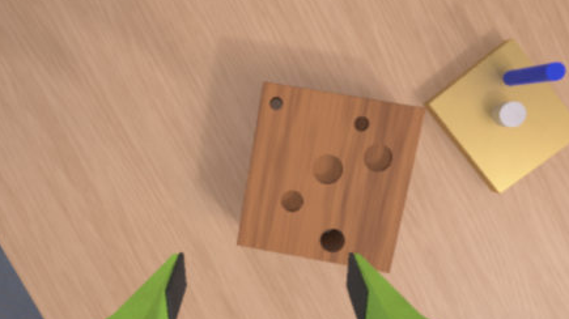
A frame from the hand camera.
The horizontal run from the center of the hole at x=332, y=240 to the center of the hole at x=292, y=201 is 3.4 cm.
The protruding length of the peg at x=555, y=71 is 3.5 cm.
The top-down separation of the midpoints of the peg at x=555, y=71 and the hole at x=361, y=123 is 10.2 cm.
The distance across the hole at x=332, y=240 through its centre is 1.5 cm.
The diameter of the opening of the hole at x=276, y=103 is 0.8 cm.
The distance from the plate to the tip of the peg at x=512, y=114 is 0.8 cm.
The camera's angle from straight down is 8°.
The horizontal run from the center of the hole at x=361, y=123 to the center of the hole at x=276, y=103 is 5.1 cm.
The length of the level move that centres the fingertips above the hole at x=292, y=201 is 1.8 cm.
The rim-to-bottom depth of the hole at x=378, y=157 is 0.5 cm.
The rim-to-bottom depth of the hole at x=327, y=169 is 0.5 cm.
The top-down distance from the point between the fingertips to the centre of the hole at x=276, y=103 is 7.0 cm.
